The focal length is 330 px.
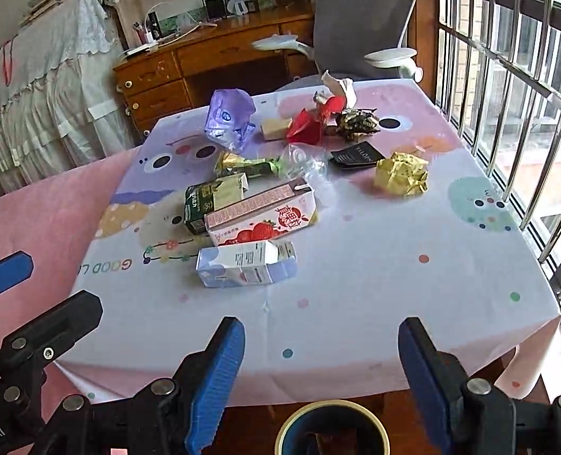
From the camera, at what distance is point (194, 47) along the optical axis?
1.281 metres

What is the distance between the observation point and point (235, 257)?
0.371 metres

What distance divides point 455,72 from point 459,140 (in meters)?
0.705

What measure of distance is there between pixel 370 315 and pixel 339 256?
8.7 centimetres

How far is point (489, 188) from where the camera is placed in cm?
40.6

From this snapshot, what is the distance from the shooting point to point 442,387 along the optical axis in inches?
2.81

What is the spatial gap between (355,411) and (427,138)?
577 millimetres

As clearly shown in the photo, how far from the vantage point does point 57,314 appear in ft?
0.378

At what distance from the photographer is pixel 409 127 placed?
0.546 m

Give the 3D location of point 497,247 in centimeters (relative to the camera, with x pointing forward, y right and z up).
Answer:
(33.7, 26.5, -2.4)

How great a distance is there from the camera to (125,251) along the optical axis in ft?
1.545

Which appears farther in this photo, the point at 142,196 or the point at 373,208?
the point at 142,196

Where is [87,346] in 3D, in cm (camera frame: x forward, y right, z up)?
(36.5, -26.5, -15.5)

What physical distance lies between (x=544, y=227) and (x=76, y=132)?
79.10 inches

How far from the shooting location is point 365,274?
35.7cm

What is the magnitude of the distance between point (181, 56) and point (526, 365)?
1.591 meters

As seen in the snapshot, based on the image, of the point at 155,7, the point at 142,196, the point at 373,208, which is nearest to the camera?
the point at 373,208

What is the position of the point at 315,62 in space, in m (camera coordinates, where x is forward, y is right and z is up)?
(1.259, 0.131, 0.700)

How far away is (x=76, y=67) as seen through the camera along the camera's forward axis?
4.122 ft

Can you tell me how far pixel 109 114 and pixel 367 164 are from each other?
150.6 centimetres

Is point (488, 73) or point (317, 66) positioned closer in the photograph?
point (488, 73)

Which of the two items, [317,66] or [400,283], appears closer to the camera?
[400,283]

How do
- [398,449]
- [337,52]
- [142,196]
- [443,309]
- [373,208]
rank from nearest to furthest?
[443,309] < [373,208] < [142,196] < [398,449] < [337,52]
